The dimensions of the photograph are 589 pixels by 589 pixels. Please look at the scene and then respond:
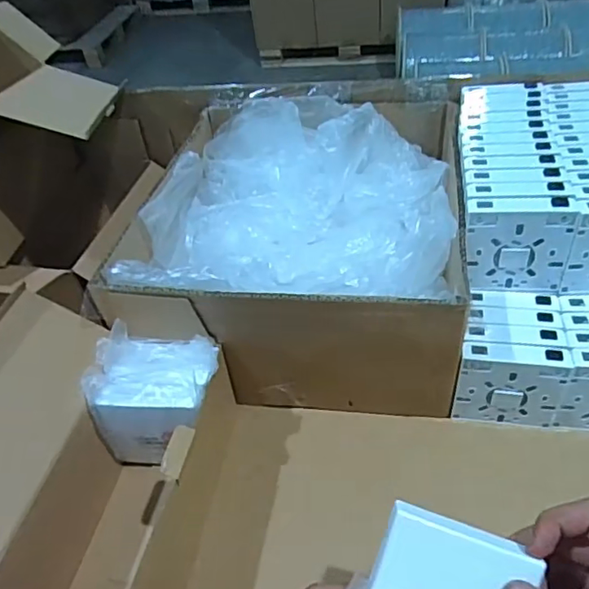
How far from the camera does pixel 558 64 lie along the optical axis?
7.337 ft

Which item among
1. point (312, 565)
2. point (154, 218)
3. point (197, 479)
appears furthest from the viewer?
point (154, 218)

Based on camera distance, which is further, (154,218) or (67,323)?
(154,218)

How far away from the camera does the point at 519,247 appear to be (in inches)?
18.07

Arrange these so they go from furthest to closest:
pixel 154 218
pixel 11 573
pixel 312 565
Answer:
pixel 154 218 → pixel 312 565 → pixel 11 573

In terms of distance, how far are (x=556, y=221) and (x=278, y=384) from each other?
278 millimetres

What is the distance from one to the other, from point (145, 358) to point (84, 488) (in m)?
0.11

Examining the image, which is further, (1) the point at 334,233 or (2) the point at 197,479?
(1) the point at 334,233

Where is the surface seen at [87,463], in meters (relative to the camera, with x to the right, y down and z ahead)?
(-0.166, 0.136, 0.437)

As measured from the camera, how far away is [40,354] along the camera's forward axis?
45.1cm

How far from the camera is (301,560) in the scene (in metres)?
0.42

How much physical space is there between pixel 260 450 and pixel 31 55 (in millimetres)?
534

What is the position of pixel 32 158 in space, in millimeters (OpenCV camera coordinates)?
(-304, -158, 639)

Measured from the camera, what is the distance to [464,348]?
0.45 m

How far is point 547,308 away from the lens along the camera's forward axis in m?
0.47

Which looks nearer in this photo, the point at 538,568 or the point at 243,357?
the point at 538,568

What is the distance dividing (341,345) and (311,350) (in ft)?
0.09

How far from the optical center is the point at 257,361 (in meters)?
0.48

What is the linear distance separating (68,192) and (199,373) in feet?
1.37

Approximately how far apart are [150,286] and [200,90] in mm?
329

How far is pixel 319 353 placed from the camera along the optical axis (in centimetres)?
47.3

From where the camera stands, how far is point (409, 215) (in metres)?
0.49

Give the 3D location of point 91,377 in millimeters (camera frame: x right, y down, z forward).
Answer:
(-161, 66, 432)
